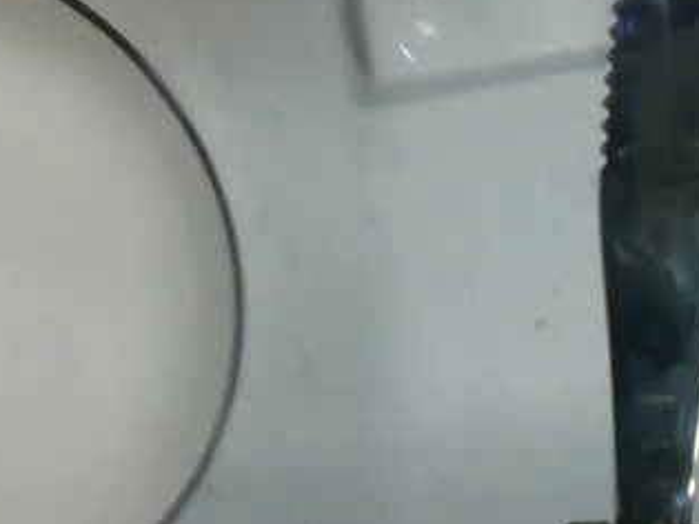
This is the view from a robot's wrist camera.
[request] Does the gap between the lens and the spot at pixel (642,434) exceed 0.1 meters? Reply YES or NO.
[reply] YES
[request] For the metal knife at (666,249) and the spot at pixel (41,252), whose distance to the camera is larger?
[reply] The spot at pixel (41,252)
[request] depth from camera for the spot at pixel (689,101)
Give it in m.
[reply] Roughly 0.162 meters
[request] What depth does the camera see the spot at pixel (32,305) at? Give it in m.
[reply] Roughly 0.383 meters
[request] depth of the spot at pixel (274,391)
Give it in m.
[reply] Roughly 0.388 meters
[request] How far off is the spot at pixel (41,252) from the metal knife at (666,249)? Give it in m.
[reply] Roughly 0.250 meters
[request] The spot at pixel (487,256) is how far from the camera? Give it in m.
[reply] Roughly 0.381 meters
